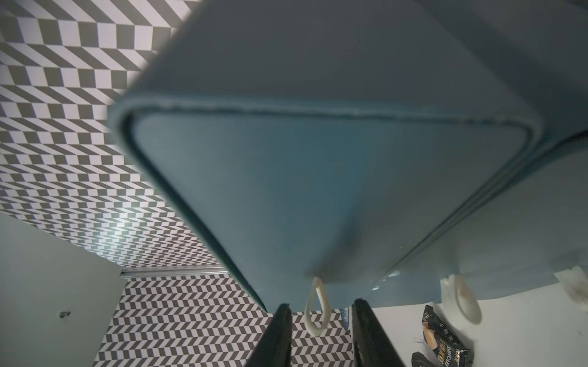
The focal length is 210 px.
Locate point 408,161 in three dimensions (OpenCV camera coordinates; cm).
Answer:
(2.3, -0.6, 4.5)

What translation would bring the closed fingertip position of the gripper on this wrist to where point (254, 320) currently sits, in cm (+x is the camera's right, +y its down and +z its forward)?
(-18.7, 39.7, 66.0)

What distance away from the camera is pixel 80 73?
25.7cm

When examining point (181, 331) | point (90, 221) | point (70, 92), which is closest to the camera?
point (70, 92)

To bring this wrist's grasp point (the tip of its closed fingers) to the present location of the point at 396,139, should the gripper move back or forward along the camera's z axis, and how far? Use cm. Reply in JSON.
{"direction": "back", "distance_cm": 5.4}

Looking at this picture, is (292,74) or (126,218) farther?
(126,218)

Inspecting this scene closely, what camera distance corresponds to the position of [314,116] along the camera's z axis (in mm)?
37

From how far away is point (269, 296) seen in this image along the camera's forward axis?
0.126 meters

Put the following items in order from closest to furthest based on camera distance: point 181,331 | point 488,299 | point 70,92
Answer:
point 488,299 → point 70,92 → point 181,331

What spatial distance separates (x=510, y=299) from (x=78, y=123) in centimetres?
57.4

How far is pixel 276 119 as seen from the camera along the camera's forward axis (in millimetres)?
37

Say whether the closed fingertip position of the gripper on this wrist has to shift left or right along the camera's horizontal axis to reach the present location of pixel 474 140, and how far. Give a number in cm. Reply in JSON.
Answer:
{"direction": "right", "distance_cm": 2.9}

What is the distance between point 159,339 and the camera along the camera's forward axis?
71.9 cm

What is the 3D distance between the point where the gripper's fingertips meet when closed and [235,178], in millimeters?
74

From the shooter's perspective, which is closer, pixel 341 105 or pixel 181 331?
pixel 341 105

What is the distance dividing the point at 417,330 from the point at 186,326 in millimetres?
777

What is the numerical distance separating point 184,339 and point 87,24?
2.784ft

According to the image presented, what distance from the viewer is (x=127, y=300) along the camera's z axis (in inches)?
30.14

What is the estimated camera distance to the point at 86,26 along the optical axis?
8.61 inches

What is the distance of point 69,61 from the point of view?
246 millimetres

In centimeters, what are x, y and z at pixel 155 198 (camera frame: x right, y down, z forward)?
(-34.0, 1.7, 46.7)

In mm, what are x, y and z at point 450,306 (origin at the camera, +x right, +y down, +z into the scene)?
(86, 64, 122)

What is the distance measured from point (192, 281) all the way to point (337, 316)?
1.878 ft

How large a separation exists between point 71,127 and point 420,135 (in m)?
0.476

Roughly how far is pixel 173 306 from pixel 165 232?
1.116 ft

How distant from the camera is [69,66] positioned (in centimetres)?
25.0

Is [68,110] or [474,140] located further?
[68,110]
